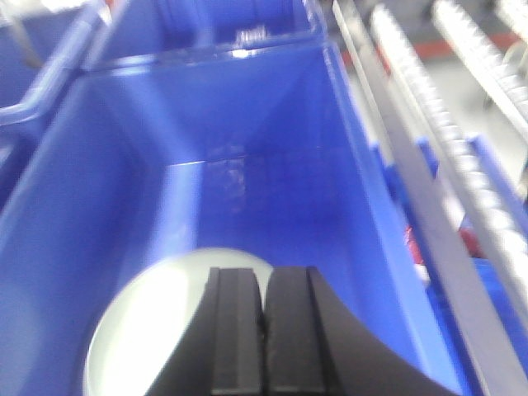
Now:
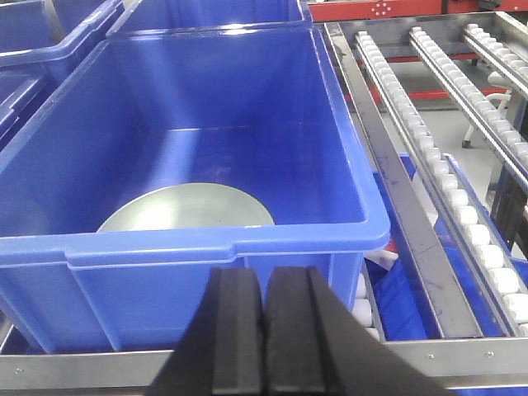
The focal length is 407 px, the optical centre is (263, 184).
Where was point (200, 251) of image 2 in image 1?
out of view
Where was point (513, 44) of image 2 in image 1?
out of view
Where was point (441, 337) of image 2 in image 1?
out of view
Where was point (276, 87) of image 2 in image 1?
[287, 110]
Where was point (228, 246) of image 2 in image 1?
out of view
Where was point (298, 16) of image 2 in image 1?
[306, 16]
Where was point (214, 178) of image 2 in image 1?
[224, 231]
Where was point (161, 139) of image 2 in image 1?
[161, 178]
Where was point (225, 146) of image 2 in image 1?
[234, 184]
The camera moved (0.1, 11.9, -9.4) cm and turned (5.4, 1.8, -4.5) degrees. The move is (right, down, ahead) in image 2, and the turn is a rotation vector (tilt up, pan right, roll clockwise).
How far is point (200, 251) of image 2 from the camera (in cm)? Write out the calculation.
Same point in image 1: out of view, so can't triangulate
Estimated depth ≈ 28.5 cm
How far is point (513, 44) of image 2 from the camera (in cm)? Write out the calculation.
Same point in image 1: out of view, so can't triangulate
Estimated depth ≈ 115.6 cm
